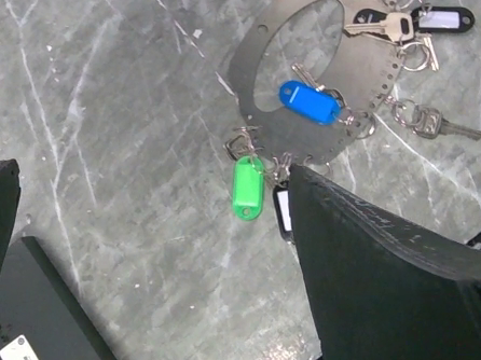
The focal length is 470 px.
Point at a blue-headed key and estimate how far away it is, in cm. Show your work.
Position in the image: (314, 104)
Endpoints: (280, 89), (337, 115)
Size in the image = sqrt((337 - 280)^2 + (115 - 89)^2) = 63 px
Real size: about 4.8 cm
Distance from the camera = focal length * real size / size in the image = 470 * 4.8 / 63 = 35.8 cm
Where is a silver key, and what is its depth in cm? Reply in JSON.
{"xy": [430, 127], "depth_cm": 36.0}
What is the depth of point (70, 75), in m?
0.395
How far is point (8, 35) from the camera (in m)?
0.408
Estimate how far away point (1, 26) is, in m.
0.411
